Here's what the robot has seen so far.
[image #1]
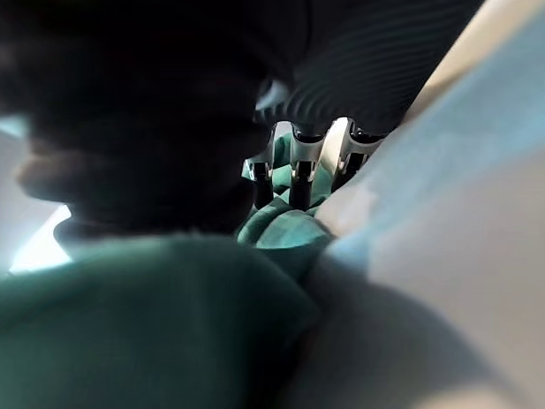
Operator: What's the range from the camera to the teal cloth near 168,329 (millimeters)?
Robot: 53 mm
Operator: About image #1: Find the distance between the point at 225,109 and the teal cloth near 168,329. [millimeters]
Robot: 48 mm
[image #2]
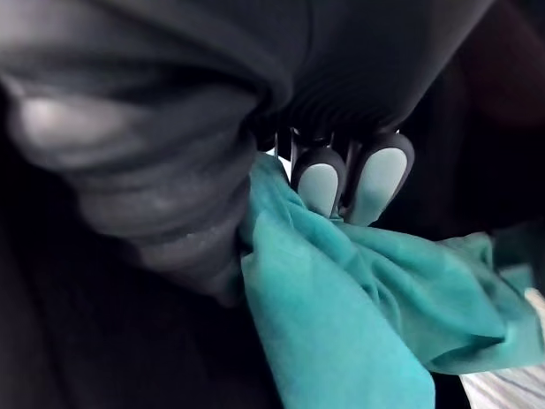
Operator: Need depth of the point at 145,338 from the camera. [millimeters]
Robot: 71 mm
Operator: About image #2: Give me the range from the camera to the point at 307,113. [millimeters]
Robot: 82 mm
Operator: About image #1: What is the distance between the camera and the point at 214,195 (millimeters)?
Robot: 63 mm
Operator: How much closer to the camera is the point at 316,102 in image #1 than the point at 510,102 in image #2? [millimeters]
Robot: 82 mm
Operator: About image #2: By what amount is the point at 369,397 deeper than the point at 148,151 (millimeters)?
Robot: 24 mm
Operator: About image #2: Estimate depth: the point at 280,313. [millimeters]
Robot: 76 mm
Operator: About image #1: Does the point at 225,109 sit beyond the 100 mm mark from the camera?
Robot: no
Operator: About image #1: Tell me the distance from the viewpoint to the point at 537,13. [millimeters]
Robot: 59 mm
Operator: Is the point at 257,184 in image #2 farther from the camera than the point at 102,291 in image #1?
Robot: yes
